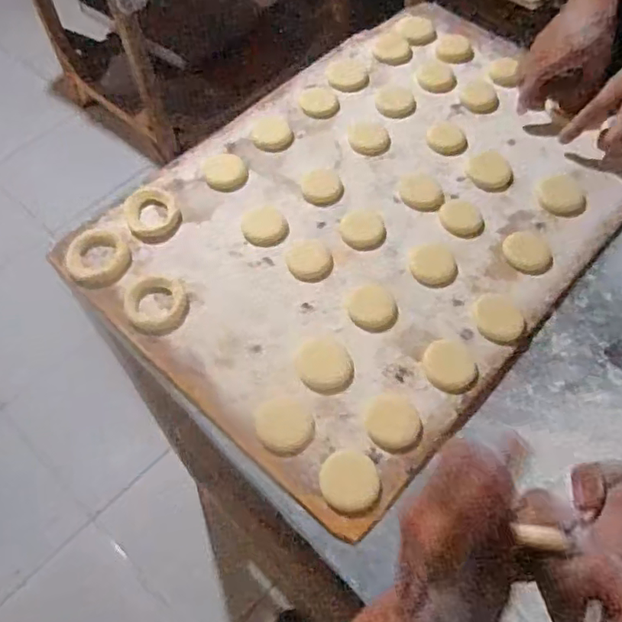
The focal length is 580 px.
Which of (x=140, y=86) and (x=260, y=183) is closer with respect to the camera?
(x=260, y=183)

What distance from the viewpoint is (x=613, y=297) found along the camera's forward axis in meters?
0.572

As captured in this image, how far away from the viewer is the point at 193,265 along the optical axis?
1.977 feet

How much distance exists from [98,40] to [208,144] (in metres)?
1.583

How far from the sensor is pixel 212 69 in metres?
1.969

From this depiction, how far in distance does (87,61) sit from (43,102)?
8.89 inches

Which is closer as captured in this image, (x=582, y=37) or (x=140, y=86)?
(x=582, y=37)

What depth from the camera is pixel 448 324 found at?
1.827 ft

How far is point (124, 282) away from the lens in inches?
23.09

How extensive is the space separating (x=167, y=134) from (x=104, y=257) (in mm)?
1276

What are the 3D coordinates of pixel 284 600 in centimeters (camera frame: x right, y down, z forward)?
(-5.7, 63.0, 128.9)

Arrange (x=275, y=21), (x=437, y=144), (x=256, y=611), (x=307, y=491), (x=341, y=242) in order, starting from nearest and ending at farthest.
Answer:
1. (x=307, y=491)
2. (x=341, y=242)
3. (x=437, y=144)
4. (x=256, y=611)
5. (x=275, y=21)

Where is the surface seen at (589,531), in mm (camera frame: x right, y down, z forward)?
(147, 116, 309)

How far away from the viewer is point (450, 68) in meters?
0.747

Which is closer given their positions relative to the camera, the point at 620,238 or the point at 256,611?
the point at 620,238

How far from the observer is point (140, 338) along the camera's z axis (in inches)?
22.31

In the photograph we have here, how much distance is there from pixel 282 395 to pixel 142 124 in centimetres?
160.6

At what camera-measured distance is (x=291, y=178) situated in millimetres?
660

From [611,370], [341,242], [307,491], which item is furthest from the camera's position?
[341,242]

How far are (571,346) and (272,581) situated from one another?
3.289 feet

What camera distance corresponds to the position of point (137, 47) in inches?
62.05

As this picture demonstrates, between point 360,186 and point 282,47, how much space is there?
1.624 m

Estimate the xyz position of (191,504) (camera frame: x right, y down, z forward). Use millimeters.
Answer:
(-283, 458, 1400)
